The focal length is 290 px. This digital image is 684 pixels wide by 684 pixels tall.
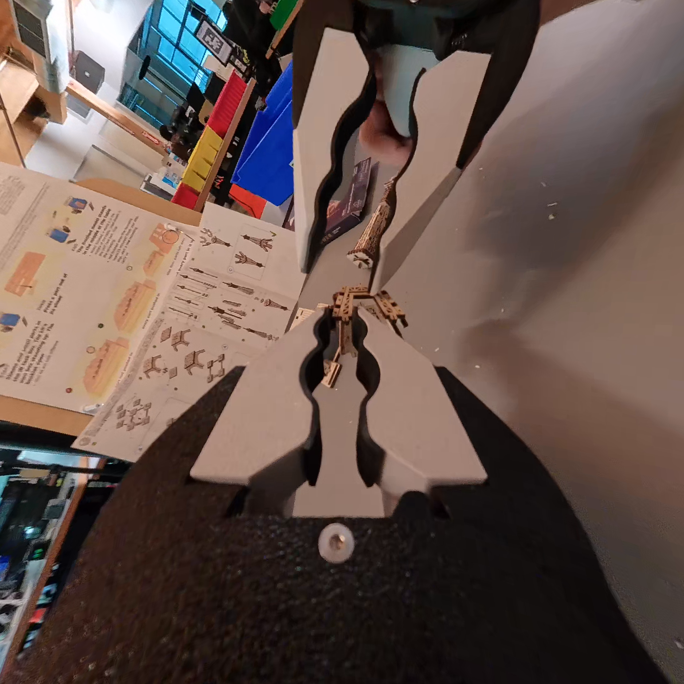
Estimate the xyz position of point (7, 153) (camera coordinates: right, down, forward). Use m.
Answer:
(-5.522, -3.089, 4.772)

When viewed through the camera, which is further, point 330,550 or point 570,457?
point 570,457

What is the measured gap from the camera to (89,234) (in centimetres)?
39.9

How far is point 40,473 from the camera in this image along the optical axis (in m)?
1.993

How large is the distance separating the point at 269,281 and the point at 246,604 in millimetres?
398

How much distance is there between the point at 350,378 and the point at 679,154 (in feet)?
0.810

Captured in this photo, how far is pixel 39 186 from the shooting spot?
1.304ft

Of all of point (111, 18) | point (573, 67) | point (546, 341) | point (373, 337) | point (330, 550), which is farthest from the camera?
point (111, 18)

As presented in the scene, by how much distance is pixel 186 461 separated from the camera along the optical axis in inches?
2.62

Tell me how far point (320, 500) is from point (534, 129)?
342 mm

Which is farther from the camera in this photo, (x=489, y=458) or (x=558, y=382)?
(x=558, y=382)

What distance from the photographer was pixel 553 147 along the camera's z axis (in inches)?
8.22

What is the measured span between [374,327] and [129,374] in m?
0.368

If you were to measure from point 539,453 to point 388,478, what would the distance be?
0.411ft

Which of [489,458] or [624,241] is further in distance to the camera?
[624,241]

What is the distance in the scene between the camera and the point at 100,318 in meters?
0.382

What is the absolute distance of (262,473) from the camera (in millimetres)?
64

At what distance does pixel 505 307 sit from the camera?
19.3cm

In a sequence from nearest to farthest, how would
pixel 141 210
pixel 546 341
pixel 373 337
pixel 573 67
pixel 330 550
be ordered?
1. pixel 330 550
2. pixel 373 337
3. pixel 546 341
4. pixel 573 67
5. pixel 141 210

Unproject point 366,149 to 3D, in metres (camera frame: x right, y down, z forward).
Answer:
(0.015, -0.123, 0.189)

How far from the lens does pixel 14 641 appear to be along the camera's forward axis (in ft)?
3.730

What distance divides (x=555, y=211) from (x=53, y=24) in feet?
20.349

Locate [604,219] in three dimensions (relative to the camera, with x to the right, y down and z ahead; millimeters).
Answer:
(149, -69, 169)
